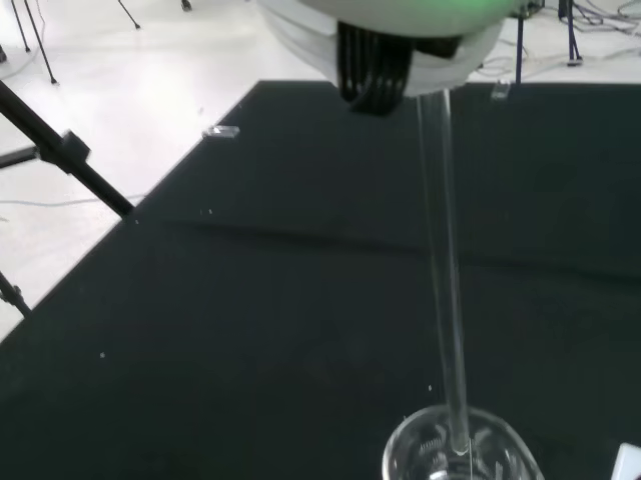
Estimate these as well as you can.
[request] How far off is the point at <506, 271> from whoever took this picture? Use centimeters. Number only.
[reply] 51.2
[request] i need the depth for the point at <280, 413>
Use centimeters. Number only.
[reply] 43.7
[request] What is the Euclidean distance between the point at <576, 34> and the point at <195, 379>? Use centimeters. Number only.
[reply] 248.8
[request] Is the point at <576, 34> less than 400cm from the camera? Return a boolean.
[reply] true
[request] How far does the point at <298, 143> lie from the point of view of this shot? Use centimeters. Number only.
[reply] 73.1
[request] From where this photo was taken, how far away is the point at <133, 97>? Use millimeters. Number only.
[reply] 2727
